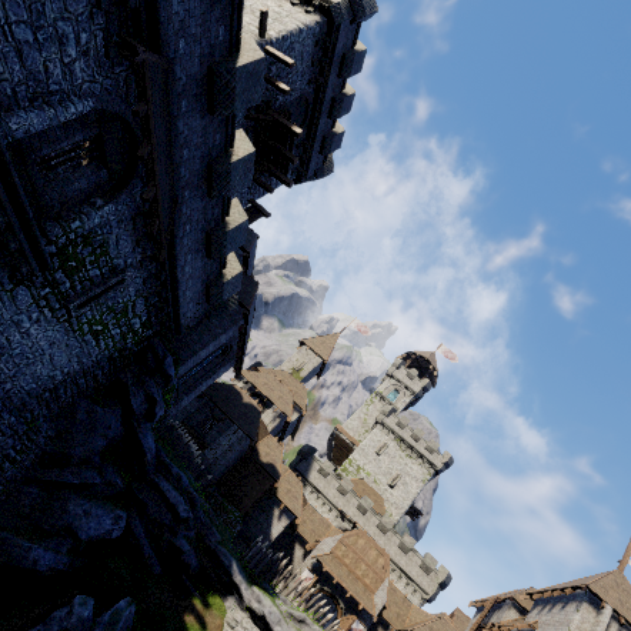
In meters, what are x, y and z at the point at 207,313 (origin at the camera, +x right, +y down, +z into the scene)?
(-5.21, -0.03, 21.42)

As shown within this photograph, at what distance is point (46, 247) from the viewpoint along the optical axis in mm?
12139

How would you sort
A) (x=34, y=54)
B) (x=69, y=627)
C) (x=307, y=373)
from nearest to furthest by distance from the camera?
(x=34, y=54) → (x=69, y=627) → (x=307, y=373)

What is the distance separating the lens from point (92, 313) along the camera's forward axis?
15565mm

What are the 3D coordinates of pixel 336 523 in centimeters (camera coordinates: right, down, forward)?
(220, 2390, 5088)

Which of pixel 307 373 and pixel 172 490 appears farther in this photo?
pixel 307 373

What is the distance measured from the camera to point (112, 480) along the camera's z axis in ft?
64.6

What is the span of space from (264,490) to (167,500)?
1340 centimetres

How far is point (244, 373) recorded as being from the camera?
42.9 meters

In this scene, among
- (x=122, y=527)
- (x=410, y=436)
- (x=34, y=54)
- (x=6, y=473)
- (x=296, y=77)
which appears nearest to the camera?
(x=34, y=54)

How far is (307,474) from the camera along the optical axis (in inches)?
2095

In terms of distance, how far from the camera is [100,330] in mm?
16519

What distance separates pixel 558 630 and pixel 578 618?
5.13 feet

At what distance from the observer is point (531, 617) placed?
34836 mm

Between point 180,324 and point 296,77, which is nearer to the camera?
point 180,324

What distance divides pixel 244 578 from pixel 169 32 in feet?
85.8

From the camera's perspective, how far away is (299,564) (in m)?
36.7

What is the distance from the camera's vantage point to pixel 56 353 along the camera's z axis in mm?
15289

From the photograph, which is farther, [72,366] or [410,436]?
[410,436]

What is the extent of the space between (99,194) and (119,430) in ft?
37.1

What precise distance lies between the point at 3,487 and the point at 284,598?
18.2 metres

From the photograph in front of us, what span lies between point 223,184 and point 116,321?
6584 millimetres

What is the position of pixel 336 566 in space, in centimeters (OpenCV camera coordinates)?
(151, 1954, 3427)
